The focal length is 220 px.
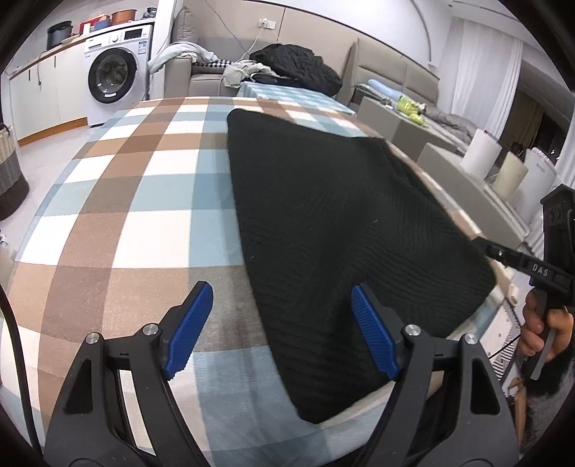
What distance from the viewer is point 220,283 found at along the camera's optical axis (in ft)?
0.544

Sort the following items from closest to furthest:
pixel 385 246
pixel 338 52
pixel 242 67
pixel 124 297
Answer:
pixel 124 297
pixel 385 246
pixel 242 67
pixel 338 52

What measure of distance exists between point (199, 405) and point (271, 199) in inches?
7.82

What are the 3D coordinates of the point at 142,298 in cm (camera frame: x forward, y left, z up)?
(13.9, 10.4, -5.3)

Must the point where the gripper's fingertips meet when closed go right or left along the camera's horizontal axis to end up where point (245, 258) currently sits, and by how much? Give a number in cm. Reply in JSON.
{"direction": "left", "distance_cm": 2.8}

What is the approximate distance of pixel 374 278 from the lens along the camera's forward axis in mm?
180

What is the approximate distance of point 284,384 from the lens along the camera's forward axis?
0.115 m

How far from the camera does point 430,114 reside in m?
2.349

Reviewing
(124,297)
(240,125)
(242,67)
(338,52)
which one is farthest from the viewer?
(338,52)

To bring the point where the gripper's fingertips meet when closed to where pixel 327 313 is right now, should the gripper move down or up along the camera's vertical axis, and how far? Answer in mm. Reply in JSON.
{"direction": "down", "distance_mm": 28}

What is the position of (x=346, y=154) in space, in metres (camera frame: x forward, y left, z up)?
(0.347, -0.111, 0.123)

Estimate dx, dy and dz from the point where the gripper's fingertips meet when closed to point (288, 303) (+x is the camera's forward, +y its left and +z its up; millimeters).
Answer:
(24, -7, -20)

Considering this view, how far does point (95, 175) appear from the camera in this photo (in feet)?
0.727

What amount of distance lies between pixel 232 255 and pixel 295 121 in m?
0.423

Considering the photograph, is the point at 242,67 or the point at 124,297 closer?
the point at 124,297

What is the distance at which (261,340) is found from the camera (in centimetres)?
14.0

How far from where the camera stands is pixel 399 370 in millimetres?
58

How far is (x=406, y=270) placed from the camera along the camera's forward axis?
0.629 feet

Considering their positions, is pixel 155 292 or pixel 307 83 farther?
pixel 307 83

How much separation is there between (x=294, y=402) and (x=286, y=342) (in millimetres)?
43

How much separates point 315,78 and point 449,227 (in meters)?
1.926

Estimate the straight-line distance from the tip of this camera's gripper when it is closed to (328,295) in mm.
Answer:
52

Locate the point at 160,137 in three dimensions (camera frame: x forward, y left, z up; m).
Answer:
(0.321, 0.206, 0.157)

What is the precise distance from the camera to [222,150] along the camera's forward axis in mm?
317

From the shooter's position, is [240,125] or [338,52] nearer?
[240,125]

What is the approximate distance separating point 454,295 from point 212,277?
240 millimetres

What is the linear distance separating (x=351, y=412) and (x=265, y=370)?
6.8 centimetres
